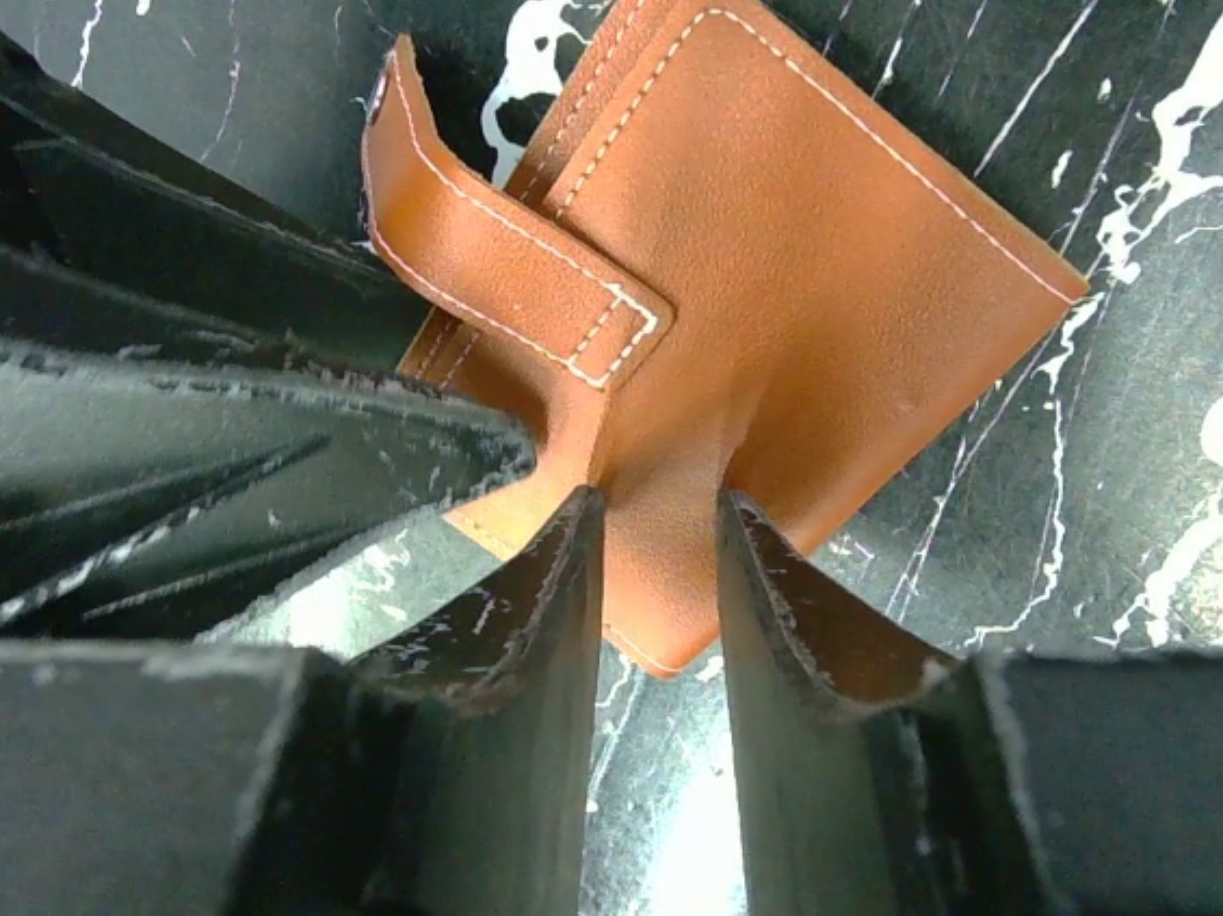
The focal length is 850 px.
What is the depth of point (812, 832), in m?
0.062
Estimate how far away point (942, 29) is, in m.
0.125
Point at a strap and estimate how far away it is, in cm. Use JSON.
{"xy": [459, 243], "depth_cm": 12.7}
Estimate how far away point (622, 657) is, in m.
0.183
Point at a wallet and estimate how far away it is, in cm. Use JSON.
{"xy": [730, 282], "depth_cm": 12.8}
